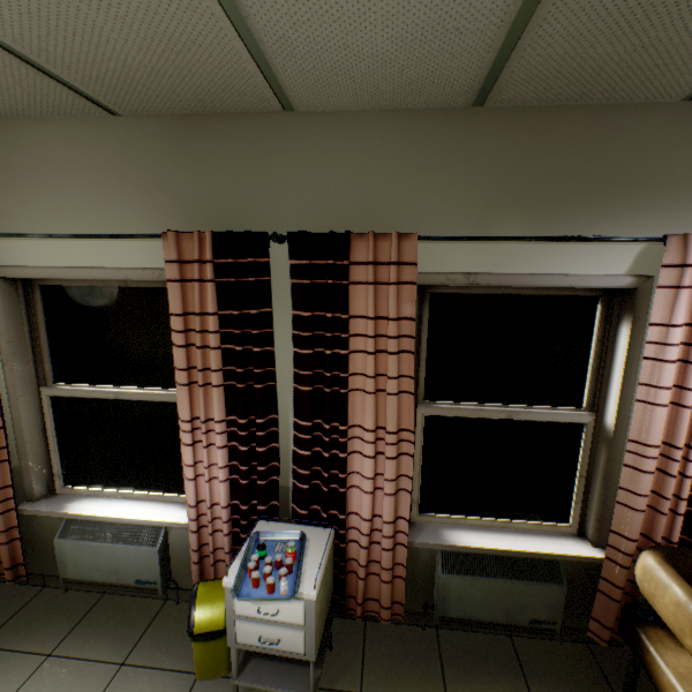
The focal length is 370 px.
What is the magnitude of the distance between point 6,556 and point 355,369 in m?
2.89

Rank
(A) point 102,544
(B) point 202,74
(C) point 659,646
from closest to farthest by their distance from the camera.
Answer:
(B) point 202,74, (C) point 659,646, (A) point 102,544

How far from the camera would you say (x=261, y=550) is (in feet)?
6.56

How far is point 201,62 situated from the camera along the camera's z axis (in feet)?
5.28

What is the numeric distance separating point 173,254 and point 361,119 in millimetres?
1288

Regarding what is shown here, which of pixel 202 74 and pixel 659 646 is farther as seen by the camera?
pixel 659 646

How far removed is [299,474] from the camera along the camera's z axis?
2288 millimetres

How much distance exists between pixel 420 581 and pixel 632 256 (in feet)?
7.97

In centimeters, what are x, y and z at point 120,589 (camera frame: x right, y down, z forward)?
(-164, 178, 266)

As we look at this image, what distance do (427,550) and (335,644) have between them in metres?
0.87

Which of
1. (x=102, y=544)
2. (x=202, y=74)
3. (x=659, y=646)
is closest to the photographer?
(x=202, y=74)

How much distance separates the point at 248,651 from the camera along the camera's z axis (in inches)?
84.4

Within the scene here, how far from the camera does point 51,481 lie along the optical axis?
2.82m

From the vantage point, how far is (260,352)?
7.12ft

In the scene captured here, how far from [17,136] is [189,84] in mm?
1337

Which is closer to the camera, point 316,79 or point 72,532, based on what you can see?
point 316,79

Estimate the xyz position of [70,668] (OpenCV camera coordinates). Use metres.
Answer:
(-1.71, 2.00, 2.26)

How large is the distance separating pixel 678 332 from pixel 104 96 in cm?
318

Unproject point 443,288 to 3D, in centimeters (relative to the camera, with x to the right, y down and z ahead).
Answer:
(61, -36, 232)

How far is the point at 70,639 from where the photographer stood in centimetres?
245

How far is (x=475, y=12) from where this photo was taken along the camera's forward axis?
4.18 feet

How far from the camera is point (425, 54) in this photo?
59.7 inches

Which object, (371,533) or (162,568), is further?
(162,568)
